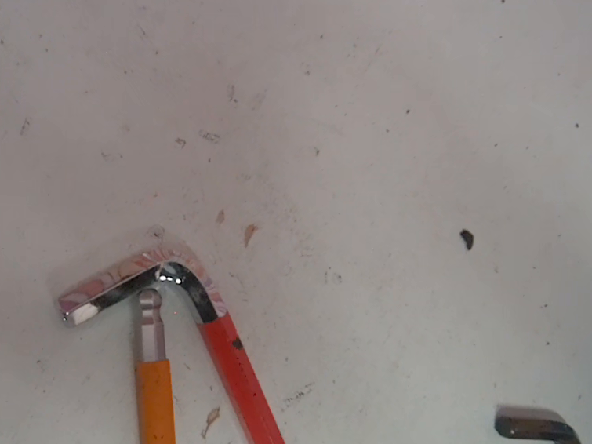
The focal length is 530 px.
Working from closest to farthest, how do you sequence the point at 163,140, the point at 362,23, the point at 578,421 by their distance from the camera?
the point at 163,140 → the point at 362,23 → the point at 578,421

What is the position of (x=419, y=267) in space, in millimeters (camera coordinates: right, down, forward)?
(47, 18, 233)

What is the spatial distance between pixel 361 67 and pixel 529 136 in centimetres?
9.0

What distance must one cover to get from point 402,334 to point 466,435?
1.98 inches

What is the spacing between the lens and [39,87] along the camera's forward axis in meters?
0.161

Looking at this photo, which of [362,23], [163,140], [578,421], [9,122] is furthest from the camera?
[578,421]

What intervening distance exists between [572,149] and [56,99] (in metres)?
0.233

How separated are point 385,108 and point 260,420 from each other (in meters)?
0.127

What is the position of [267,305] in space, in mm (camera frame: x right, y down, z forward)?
(-11, 29, 194)

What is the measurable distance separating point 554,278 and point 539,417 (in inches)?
2.29

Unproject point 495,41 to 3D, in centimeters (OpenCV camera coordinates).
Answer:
(8.1, -7.1, 27.0)

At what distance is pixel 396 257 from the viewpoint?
227 millimetres

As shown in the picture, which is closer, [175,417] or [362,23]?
[175,417]

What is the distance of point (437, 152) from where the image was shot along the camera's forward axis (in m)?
0.245

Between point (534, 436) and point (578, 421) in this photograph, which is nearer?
point (534, 436)

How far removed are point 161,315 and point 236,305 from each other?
28 millimetres

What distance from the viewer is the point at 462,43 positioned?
260 mm

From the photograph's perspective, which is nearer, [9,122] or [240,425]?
[9,122]

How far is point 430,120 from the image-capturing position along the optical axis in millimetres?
245

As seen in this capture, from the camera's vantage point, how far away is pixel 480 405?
0.789 feet

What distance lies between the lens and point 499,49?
10.65 inches

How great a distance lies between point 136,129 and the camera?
176 mm

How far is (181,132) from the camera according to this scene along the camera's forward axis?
0.185 metres
